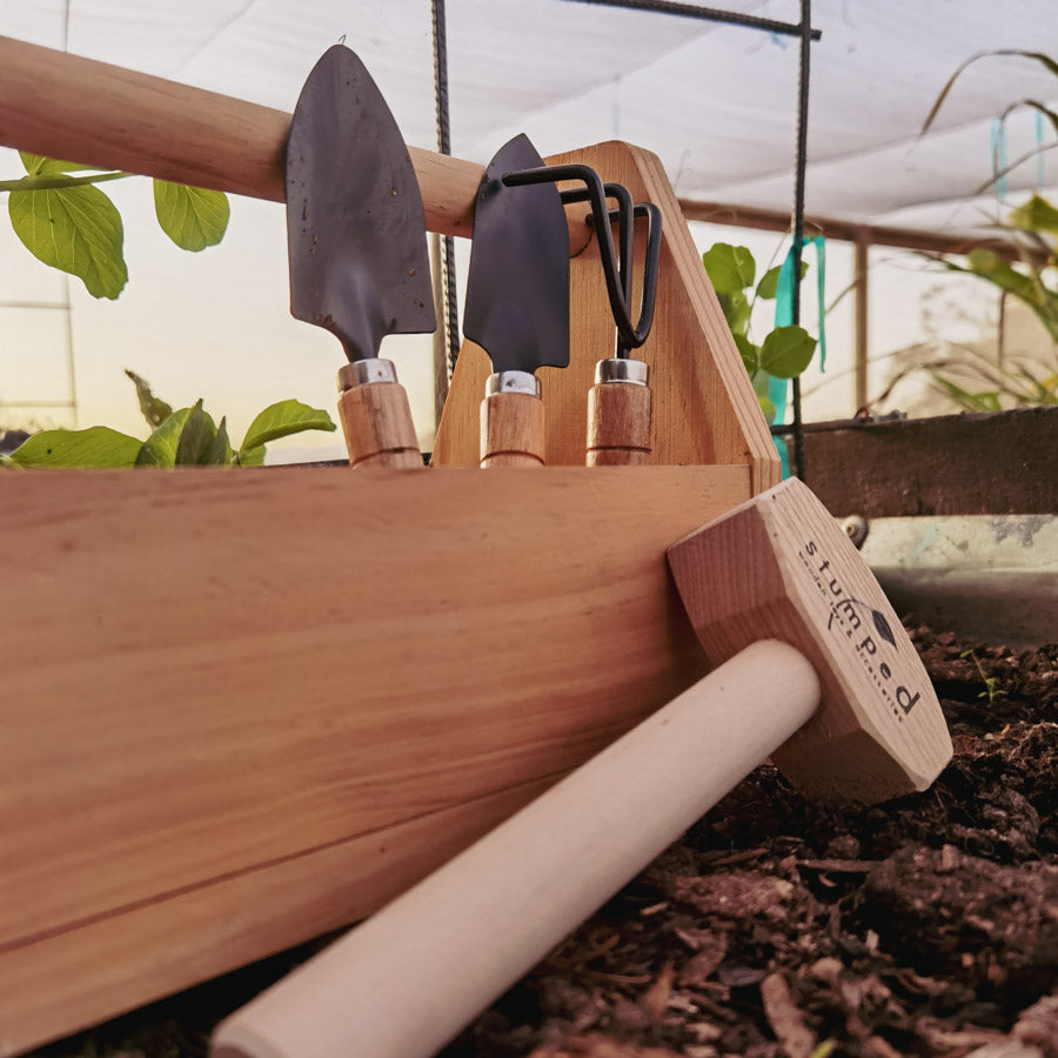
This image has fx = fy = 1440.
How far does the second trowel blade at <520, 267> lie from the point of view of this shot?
It's roughly 706 millimeters from the lens.

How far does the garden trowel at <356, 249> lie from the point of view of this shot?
It's roughly 653 millimeters from the lens.

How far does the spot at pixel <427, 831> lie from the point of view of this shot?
It's roughly 571 millimeters from the lens.

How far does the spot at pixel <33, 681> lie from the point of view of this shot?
It's roughly 489 millimeters from the lens.

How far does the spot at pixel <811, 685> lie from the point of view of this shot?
It's roughly 611 millimeters from the lens.

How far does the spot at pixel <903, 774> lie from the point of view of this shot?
It's roughly 629 millimeters from the lens.

